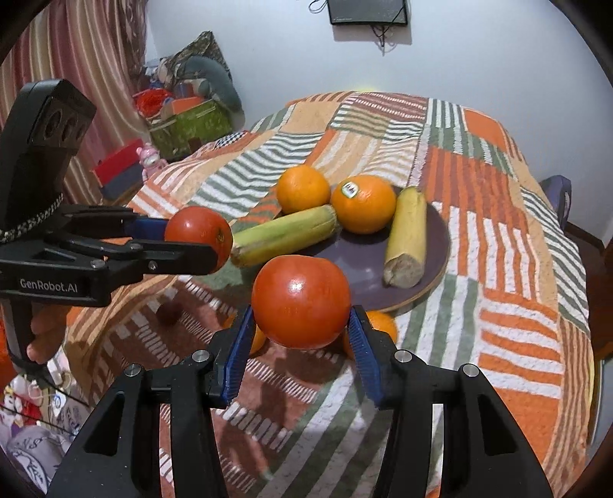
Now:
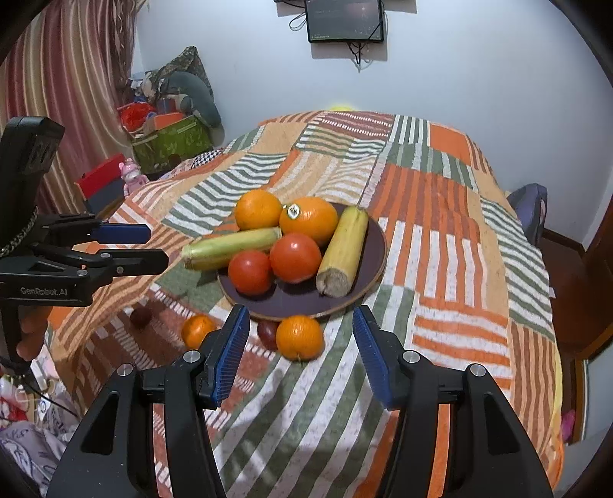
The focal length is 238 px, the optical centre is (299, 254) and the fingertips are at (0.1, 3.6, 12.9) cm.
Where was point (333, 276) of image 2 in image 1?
[404, 263]
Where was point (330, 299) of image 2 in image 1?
[398, 291]
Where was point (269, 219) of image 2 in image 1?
[318, 199]
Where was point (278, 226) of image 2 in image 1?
[331, 206]
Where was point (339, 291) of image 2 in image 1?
[407, 282]
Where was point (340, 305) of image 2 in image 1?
[411, 297]
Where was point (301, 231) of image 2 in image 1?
[359, 212]
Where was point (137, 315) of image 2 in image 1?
[164, 311]
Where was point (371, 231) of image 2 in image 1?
[431, 216]
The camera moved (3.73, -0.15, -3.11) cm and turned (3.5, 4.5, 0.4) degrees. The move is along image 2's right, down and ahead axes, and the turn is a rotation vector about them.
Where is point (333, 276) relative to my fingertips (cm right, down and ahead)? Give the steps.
In image 1: (404, 263)
Lens distortion: too large to triangulate
Estimated depth ≈ 20.5 cm
Right of the camera = (x - centre x) * depth / focal length = (333 - 299) * 20.5 / 238 = 2.9 cm
Down from the camera = (y - centre y) * depth / focal length = (276 - 254) * 20.5 / 238 = 1.9 cm
Offset = (right, down, depth) - fingertips = (2.9, 1.9, 20.5) - (0.1, 3.6, 12.9) = (2.8, -1.7, 7.6) cm
Would closing now pinch that exact spot? no
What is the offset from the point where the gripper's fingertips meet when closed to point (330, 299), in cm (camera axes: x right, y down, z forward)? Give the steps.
In image 1: (398, 291)
Lens distortion: too large to triangulate
Estimated depth ≈ 21.6 cm
Right of the camera = (x - centre x) * depth / focal length = (330 - 299) * 21.6 / 238 = 2.8 cm
Down from the camera = (y - centre y) * depth / focal length = (299 - 254) * 21.6 / 238 = 4.1 cm
Offset = (right, down, depth) - fingertips = (2.8, 4.1, 21.6) - (0.1, 3.6, 12.9) = (2.7, 0.5, 8.7) cm
Would closing now pinch that exact spot? no
